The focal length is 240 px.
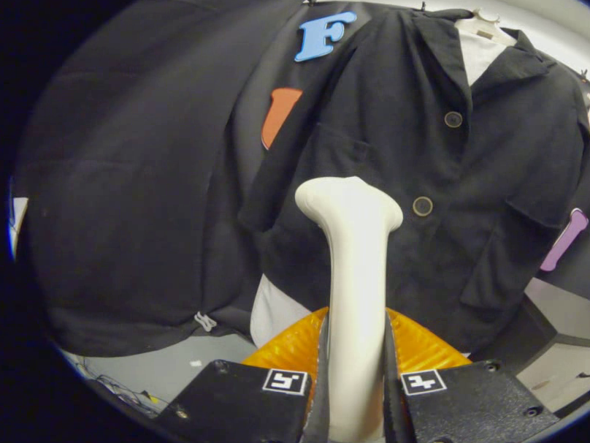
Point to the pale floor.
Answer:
[179,366]

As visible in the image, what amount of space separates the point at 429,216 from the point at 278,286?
0.21 meters

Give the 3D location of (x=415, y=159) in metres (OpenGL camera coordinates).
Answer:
(0.130, 0.080, -0.227)

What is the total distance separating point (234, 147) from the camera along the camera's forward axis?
0.88m

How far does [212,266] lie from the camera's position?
1107mm

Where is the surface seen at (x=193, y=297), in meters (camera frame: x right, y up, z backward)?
(-0.587, -0.461, -1.145)

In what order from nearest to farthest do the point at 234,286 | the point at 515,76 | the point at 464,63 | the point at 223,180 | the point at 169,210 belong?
the point at 515,76
the point at 464,63
the point at 169,210
the point at 223,180
the point at 234,286

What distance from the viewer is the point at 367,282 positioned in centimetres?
11.4

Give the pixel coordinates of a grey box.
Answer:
[572, 337]

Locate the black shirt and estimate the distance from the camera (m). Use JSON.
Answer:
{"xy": [427, 169], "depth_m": 0.221}

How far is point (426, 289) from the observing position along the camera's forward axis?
0.755 ft

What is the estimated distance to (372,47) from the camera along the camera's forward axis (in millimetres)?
237

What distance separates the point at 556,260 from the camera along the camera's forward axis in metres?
0.45

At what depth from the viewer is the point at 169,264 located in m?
0.96

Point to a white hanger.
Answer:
(487, 20)

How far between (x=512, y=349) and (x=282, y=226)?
371mm

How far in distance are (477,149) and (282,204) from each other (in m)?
0.26

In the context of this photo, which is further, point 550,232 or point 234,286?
point 234,286

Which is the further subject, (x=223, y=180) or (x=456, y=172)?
(x=223, y=180)

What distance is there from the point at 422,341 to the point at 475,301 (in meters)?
0.20

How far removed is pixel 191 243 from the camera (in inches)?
38.91
